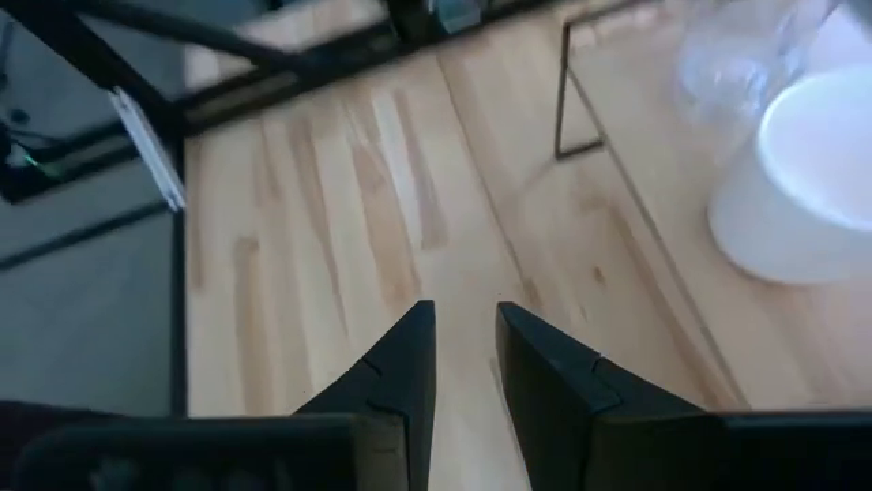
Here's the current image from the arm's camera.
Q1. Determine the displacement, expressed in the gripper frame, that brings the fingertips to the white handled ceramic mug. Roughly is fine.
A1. right by 149 mm, then up by 6 mm, then forward by 95 mm

